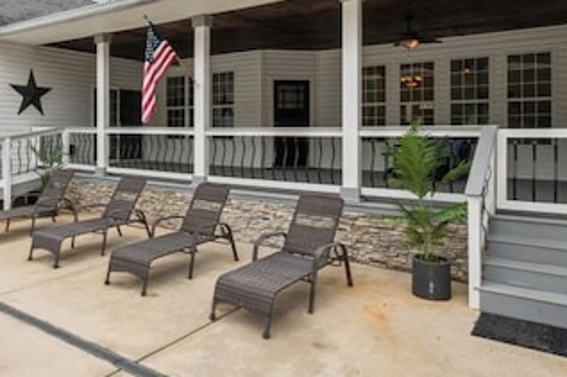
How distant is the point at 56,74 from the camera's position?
35.1 ft

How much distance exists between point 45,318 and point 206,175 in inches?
153

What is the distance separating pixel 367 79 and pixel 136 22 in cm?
488

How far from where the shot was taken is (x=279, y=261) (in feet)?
16.8

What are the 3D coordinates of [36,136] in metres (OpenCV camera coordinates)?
(-5.10, -1.06, 9.46)

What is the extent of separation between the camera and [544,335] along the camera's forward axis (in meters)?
4.57

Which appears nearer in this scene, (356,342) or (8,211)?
(356,342)

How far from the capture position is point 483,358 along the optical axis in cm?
408

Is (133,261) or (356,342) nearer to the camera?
(356,342)

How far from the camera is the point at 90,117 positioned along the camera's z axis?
1162 cm

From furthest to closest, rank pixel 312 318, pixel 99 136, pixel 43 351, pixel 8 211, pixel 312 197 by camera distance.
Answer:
pixel 99 136
pixel 8 211
pixel 312 197
pixel 312 318
pixel 43 351

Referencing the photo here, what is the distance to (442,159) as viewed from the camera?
8047mm

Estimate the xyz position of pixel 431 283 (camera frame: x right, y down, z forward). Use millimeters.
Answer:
(1392, 893, 5289)

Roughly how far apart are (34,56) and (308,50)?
6.20 meters

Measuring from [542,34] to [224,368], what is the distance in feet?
27.0

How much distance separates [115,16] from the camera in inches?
297

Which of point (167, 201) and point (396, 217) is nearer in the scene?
point (396, 217)

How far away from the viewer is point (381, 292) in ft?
18.0

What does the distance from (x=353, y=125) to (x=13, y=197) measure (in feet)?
21.2

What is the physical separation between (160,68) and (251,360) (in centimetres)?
451

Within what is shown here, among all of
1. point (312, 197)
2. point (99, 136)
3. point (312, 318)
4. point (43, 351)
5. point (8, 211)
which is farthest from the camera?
point (99, 136)

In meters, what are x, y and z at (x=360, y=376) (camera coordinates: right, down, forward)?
(0.48, 1.26, 3.66)

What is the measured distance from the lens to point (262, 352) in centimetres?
390
